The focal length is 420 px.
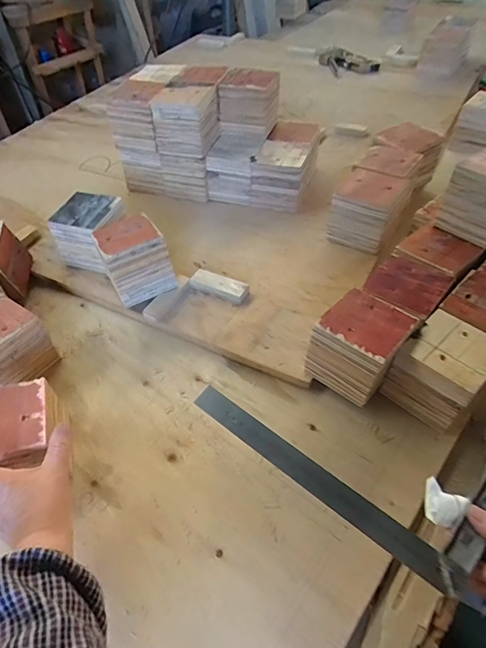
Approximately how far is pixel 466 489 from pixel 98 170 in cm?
101.5

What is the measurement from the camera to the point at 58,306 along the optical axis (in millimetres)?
697

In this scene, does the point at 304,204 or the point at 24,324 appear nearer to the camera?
the point at 24,324

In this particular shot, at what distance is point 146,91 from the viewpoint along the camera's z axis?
0.837 meters

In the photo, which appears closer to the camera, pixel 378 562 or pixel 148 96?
pixel 378 562

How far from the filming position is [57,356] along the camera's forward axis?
600mm

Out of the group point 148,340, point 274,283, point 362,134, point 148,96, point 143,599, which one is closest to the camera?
point 143,599

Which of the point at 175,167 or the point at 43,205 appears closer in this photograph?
the point at 175,167

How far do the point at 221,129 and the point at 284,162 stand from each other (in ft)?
0.533

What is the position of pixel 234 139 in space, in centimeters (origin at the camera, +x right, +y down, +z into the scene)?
(-1.8, -37.1, 88.0)

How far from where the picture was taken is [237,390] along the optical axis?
57.0 centimetres

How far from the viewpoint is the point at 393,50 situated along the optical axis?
230.5 cm

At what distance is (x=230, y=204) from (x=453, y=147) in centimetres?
72.3

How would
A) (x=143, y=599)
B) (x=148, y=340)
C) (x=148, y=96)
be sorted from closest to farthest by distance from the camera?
(x=143, y=599) < (x=148, y=340) < (x=148, y=96)

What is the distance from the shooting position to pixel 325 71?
6.303 ft

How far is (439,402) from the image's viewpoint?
0.507 metres

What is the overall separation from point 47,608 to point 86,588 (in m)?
0.044

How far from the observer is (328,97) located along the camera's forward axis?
1.378 metres

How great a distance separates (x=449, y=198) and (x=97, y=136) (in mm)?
934

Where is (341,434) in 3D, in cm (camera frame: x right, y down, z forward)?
(12.4, 14.2, 52.3)

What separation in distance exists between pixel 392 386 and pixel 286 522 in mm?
223

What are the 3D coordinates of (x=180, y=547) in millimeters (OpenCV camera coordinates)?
(-68, 243, 430)

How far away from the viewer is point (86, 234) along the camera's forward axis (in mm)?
657
